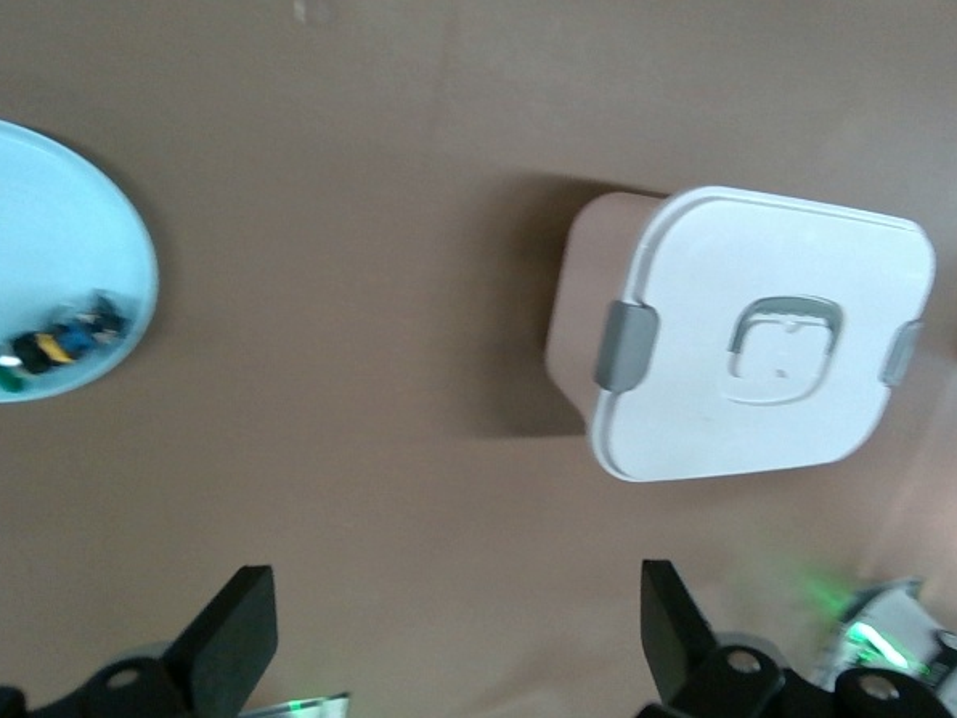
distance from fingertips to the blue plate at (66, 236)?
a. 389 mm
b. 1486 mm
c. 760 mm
a.
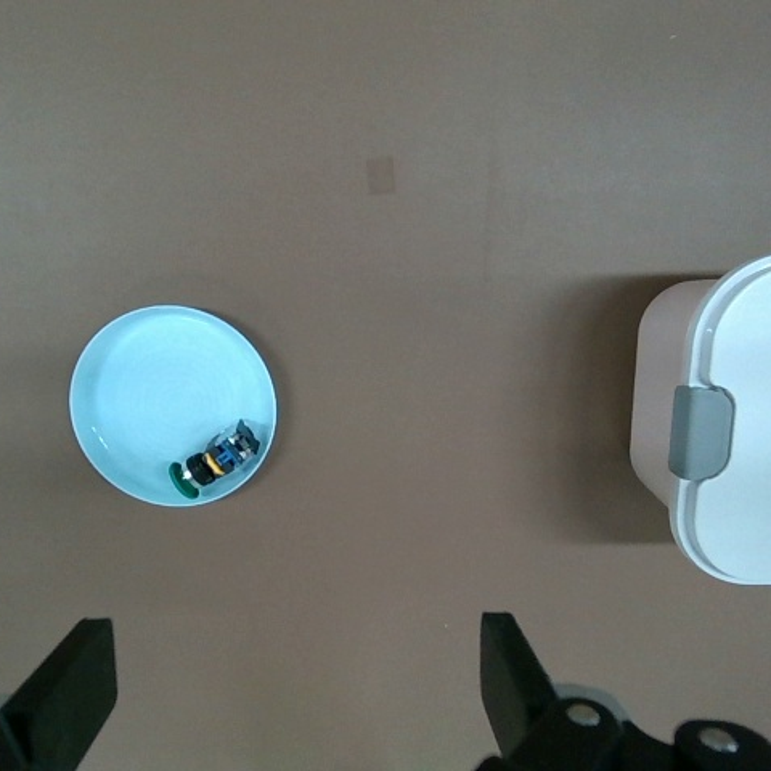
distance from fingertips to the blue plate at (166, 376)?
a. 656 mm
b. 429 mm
b.
